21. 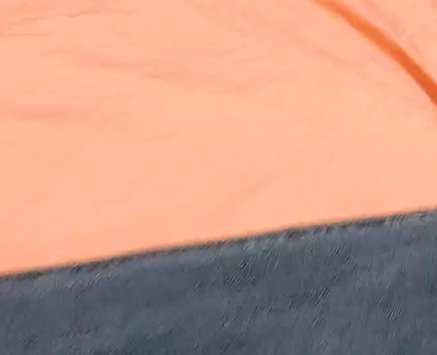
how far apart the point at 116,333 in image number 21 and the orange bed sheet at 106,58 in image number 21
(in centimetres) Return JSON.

{"result_cm": 19}

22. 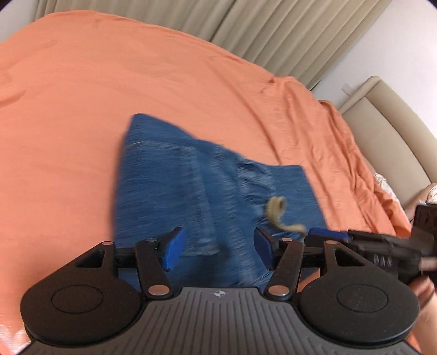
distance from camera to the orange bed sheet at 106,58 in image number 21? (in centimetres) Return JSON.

{"result_cm": 30}

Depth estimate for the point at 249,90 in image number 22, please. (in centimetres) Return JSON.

{"result_cm": 64}

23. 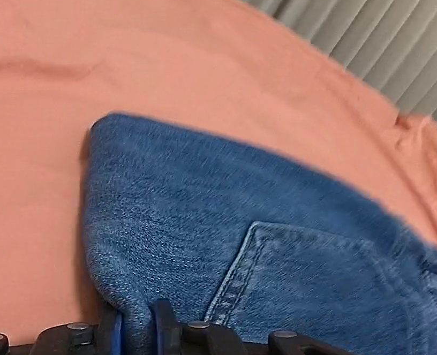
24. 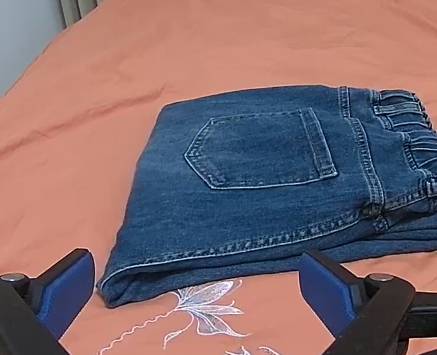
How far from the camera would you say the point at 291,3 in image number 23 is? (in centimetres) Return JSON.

{"result_cm": 144}

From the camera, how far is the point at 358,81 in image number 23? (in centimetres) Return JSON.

{"result_cm": 98}

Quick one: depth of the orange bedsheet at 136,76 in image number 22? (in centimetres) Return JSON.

{"result_cm": 36}

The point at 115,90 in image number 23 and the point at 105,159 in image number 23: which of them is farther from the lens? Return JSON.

{"result": "point at 115,90 in image number 23"}

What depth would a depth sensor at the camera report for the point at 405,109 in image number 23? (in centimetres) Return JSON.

{"result_cm": 184}

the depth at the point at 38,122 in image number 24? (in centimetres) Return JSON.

{"result_cm": 38}

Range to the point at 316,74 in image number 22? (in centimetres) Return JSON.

{"result_cm": 162}

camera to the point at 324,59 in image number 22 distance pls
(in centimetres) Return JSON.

{"result_cm": 148}

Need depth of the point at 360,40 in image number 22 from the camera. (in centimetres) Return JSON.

{"result_cm": 128}

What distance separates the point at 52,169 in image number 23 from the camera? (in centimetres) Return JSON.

{"result_cm": 19}

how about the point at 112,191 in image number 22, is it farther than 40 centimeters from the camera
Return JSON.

{"result": false}

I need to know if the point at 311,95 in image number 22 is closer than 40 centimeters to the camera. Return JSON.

{"result": false}

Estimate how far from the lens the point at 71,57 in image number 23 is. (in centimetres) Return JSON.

{"result_cm": 29}

